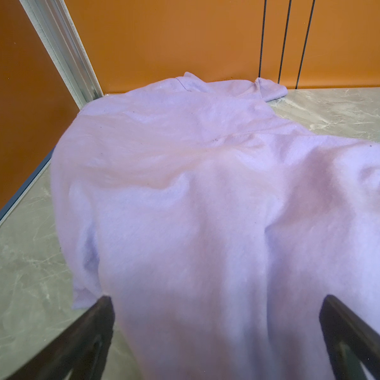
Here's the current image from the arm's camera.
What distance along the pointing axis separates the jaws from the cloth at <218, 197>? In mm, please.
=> It's 71 mm.
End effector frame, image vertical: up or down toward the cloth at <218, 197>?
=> Up from the camera's view.
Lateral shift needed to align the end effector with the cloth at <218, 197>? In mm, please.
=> About 1 mm to the right.
